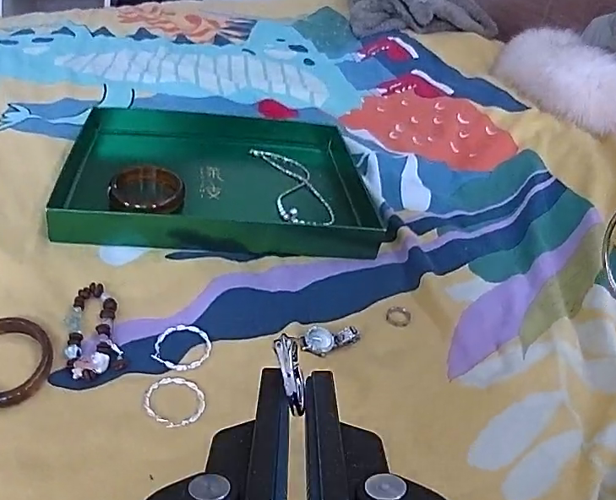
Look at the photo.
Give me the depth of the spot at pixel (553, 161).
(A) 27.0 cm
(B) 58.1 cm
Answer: (B) 58.1 cm
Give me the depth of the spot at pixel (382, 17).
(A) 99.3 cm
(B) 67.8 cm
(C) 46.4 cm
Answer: (A) 99.3 cm
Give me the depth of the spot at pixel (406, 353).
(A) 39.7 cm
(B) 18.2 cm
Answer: (A) 39.7 cm
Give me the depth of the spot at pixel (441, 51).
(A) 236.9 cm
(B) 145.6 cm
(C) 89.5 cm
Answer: (C) 89.5 cm
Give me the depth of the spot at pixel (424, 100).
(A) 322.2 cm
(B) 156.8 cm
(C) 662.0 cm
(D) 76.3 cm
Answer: (D) 76.3 cm
